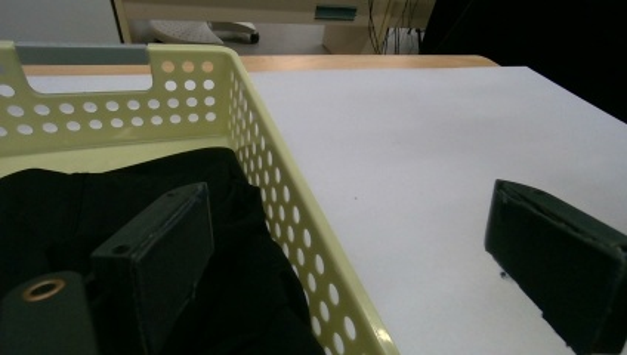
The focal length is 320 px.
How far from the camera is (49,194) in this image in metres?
0.190

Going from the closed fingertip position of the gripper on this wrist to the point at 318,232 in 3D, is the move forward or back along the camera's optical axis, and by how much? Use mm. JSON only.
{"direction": "forward", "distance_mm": 30}

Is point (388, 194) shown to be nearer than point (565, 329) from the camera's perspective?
No

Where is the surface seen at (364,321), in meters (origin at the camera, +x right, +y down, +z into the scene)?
(0.018, 0.053, 0.117)

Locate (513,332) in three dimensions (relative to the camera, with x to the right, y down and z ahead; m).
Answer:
(0.133, 0.103, 0.211)

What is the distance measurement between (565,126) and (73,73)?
2.142ft

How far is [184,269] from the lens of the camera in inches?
3.10

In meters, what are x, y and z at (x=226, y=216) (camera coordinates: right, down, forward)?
(-0.052, 0.024, 0.193)

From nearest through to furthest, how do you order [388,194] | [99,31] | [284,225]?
[284,225] → [388,194] → [99,31]

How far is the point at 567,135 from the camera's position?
0.434 metres

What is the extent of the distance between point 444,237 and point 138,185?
9.15 inches

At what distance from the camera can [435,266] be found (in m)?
0.240

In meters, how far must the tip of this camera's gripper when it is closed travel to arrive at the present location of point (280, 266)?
0.065

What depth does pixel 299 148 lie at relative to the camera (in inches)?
12.48

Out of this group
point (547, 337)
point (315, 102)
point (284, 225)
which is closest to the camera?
point (284, 225)

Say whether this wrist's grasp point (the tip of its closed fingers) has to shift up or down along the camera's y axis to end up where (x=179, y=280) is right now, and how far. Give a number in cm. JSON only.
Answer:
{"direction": "down", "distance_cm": 1.7}

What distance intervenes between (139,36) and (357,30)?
116.8 centimetres

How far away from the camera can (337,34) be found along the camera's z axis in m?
1.951

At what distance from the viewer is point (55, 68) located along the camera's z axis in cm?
38.0

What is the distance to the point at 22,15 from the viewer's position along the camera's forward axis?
1034mm

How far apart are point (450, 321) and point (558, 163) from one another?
28.4cm

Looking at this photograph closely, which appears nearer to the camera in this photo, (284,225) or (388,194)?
(284,225)

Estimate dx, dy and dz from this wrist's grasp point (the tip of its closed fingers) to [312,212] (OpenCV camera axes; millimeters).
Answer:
(-10, 9, 36)

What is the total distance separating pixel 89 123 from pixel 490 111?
47.0cm

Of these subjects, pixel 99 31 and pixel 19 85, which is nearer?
pixel 19 85

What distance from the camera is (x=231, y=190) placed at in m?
0.203
